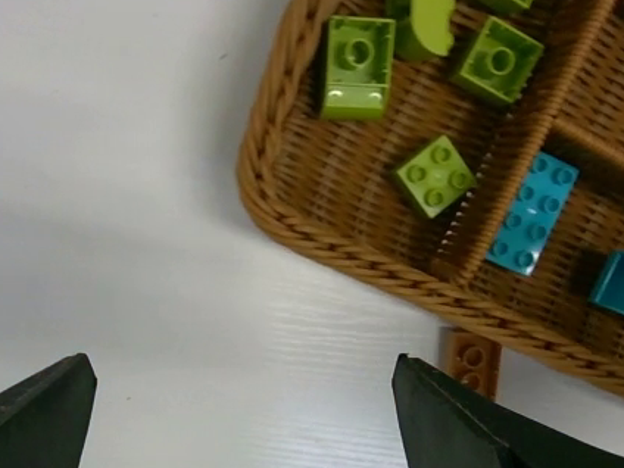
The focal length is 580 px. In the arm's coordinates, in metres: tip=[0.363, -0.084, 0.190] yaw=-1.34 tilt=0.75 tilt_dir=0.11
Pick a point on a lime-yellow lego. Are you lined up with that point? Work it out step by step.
Lime-yellow lego: at (420, 2)
Where the gripper would land, going straight down: (220, 288)
Offset right in the picture ≈ 0.093 m
Offset up in the picture ≈ 0.138 m
Picture right, in the arm's axes = (cos(yaw), sin(yaw)) = (cos(-1.34), sin(-1.34)) = (0.229, -0.973)
Picture up, in the arm's axes = (-sin(yaw), cos(yaw)) = (0.973, 0.229)
Move = offset right * picture right + offset up * picture up = 0.093 * (0.229, -0.973) + 0.138 * (0.973, 0.229) = (0.156, -0.059) m
Goal = tip + move = (0.363, -0.084) + (0.156, -0.059) = (0.519, -0.143) m
Length of the move = sqrt(0.156^2 + (-0.059)^2) = 0.167 m
Lined up (within 0.02 m)? 0.167 >= 0.02, so no
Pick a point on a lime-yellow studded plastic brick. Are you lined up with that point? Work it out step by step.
Lime-yellow studded plastic brick: at (436, 177)
Where the gripper would land, going straight down: (220, 288)
Offset right in the picture ≈ 0.111 m
Offset up in the picture ≈ 0.059 m
Picture right, in the arm's axes = (cos(yaw), sin(yaw)) = (cos(-1.34), sin(-1.34)) = (0.229, -0.973)
Picture up, in the arm's axes = (-sin(yaw), cos(yaw)) = (0.973, 0.229)
Move = offset right * picture right + offset up * picture up = 0.111 * (0.229, -0.973) + 0.059 * (0.973, 0.229) = (0.083, -0.094) m
Goal = tip + move = (0.363, -0.084) + (0.083, -0.094) = (0.446, -0.178) m
Length of the move = sqrt(0.083^2 + (-0.094)^2) = 0.125 m
Lined up (within 0.02 m)? 0.125 >= 0.02, so no
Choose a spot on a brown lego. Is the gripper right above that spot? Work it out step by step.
Brown lego: at (473, 355)
Where the gripper would land, going straight down: (220, 288)
Offset right in the picture ≈ 0.147 m
Offset up in the picture ≈ -0.043 m
Picture right, in the arm's axes = (cos(yaw), sin(yaw)) = (cos(-1.34), sin(-1.34)) = (0.229, -0.973)
Picture up, in the arm's axes = (-sin(yaw), cos(yaw)) = (0.973, 0.229)
Move = offset right * picture right + offset up * picture up = 0.147 * (0.229, -0.973) + (-0.043) * (0.973, 0.229) = (-0.008, -0.153) m
Goal = tip + move = (0.363, -0.084) + (-0.008, -0.153) = (0.355, -0.237) m
Length of the move = sqrt((-0.008)^2 + (-0.153)^2) = 0.153 m
Lined up (within 0.02 m)? 0.153 >= 0.02, so no
